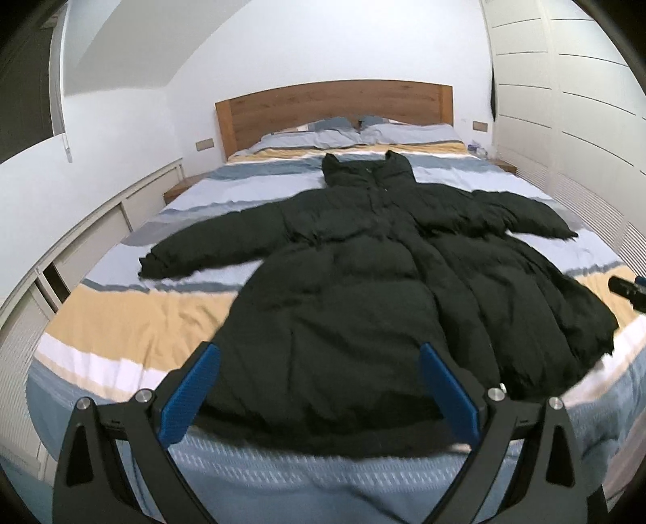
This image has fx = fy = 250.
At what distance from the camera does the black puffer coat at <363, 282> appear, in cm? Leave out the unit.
27

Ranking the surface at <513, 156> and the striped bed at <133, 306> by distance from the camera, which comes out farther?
surface at <513, 156>

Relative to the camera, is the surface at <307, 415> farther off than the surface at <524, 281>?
no

